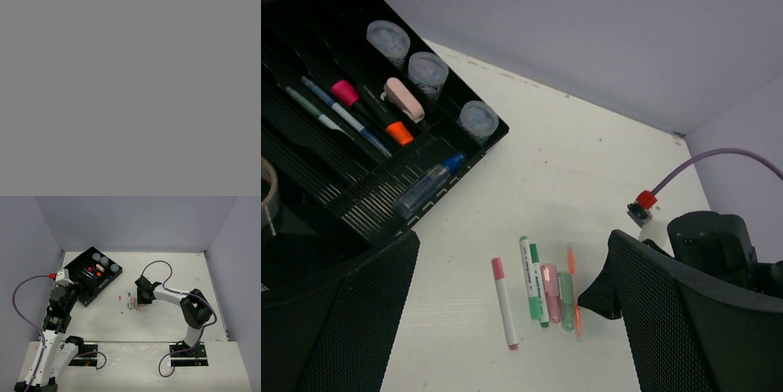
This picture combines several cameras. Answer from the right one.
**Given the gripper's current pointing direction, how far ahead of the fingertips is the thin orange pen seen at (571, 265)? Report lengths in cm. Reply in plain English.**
Along the gripper's pointing direction, the thin orange pen seen at (571, 265) lies ahead of the fingertips by 18.7 centimeters.

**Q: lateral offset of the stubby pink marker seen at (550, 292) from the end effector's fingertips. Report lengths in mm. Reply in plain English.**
Seen from the wrist camera, the stubby pink marker seen at (550, 292) is offset from the fingertips by 45 millimeters to the right.

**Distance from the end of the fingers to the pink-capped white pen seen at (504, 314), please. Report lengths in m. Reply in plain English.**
Right now, the pink-capped white pen seen at (504, 314) is 0.308 meters from the gripper tips.

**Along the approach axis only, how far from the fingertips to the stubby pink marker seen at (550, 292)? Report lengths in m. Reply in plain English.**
The approach-axis offset between the TCP and the stubby pink marker seen at (550, 292) is 0.130 meters.

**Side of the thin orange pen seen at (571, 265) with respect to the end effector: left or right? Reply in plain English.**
To reach the thin orange pen seen at (571, 265), the hand has to go right.

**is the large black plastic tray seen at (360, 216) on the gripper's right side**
No.

